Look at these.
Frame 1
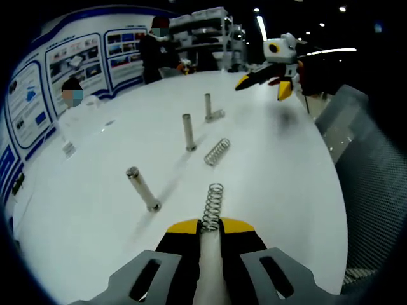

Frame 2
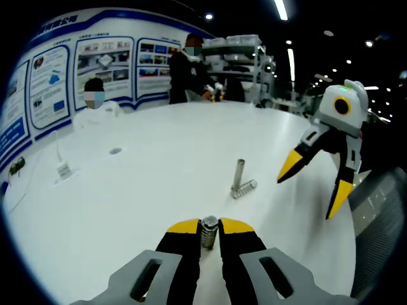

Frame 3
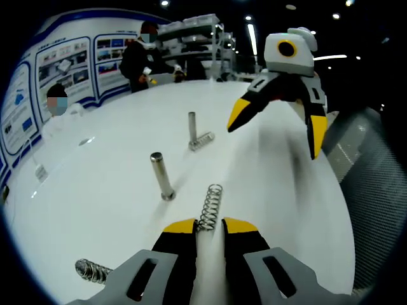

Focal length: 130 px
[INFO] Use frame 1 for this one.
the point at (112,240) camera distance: 0.10 m
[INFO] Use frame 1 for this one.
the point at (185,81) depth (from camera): 0.84 m
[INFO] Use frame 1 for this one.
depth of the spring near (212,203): 0.14 m
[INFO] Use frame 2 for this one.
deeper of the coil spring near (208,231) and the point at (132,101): The point at (132,101)
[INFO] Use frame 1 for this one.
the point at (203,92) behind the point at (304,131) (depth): 0.25 m
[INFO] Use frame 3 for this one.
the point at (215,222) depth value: 0.12 m
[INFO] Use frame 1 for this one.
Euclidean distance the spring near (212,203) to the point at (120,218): 0.11 m
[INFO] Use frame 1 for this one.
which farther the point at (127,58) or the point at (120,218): The point at (127,58)
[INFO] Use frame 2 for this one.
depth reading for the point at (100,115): 0.82 m
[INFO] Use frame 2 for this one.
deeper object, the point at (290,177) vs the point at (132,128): The point at (132,128)
